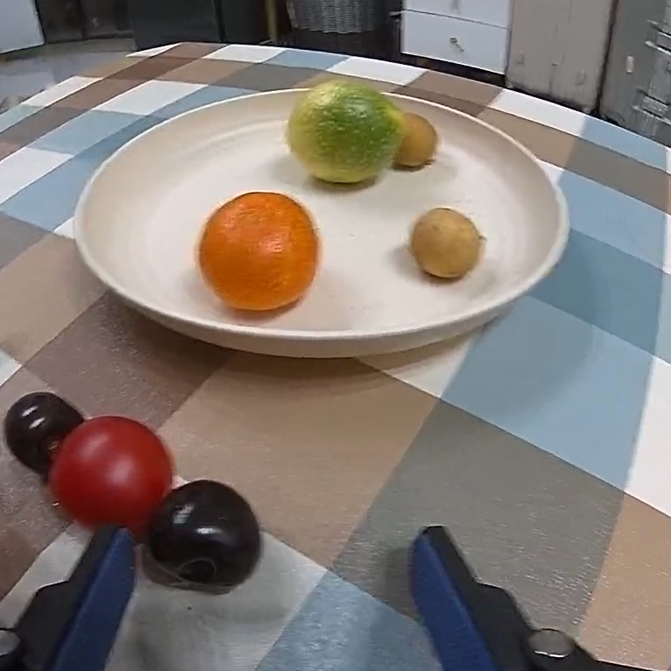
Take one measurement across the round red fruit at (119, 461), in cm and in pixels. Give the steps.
Actual size ≈ 3.0 cm
Edges: (78, 523), (144, 424)
Size in pixels = √((144 − 78)² + (523 − 424)²) = 119 px
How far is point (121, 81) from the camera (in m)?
0.39
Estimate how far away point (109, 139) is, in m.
0.31
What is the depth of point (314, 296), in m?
0.19
